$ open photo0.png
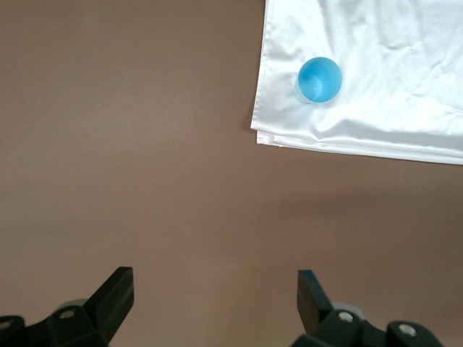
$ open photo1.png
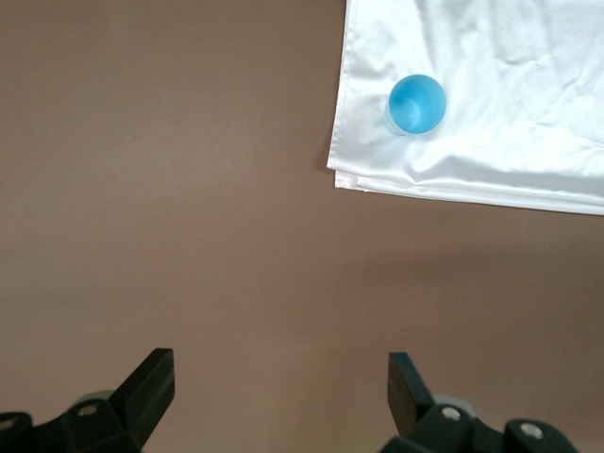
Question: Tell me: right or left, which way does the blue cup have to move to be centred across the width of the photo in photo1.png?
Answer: left

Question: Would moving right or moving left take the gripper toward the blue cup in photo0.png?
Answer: right

